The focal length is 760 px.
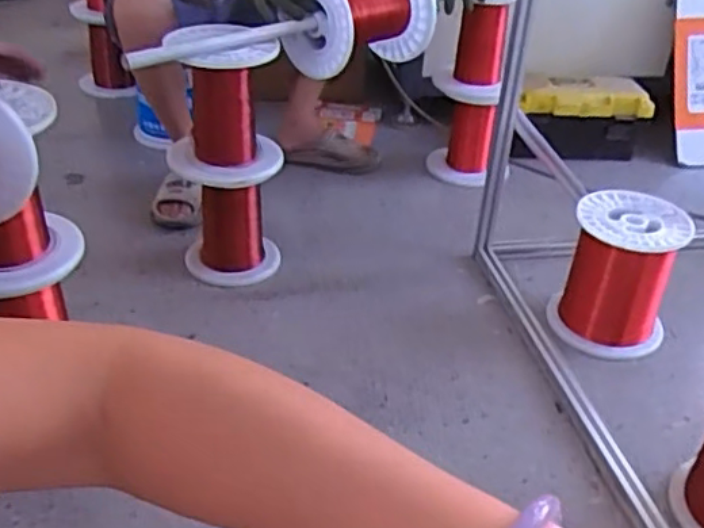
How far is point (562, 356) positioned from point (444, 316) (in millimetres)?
231

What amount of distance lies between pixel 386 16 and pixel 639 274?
672 millimetres

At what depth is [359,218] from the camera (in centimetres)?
185.2

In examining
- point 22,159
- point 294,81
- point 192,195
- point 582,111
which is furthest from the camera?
point 294,81

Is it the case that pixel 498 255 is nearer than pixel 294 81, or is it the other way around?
pixel 498 255

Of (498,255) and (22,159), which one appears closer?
(22,159)

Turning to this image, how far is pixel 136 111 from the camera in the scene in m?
2.06

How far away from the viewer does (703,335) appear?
1.42 m

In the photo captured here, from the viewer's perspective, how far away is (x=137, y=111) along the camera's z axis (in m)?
2.05

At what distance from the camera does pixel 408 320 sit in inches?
56.94

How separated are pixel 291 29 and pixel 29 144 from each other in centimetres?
63.5

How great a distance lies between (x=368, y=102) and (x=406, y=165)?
295 millimetres

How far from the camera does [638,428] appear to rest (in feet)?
4.04

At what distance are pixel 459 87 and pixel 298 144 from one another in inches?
16.37

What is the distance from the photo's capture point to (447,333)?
141.6 cm

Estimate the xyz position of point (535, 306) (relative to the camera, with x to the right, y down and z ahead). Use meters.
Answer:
(0.347, 0.081, 1.439)

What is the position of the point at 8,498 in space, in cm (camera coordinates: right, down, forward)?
(-46.2, 31.6, 102.2)

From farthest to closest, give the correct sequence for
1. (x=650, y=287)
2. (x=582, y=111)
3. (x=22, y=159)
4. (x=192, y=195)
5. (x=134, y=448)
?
(x=582, y=111) → (x=192, y=195) → (x=650, y=287) → (x=22, y=159) → (x=134, y=448)

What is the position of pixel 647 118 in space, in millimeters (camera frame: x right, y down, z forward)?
(757, -372, 1954)

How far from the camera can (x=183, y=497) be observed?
12.31 inches

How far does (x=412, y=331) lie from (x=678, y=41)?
1.19 metres

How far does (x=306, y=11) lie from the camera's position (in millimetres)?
1387

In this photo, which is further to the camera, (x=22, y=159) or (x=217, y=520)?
(x=22, y=159)
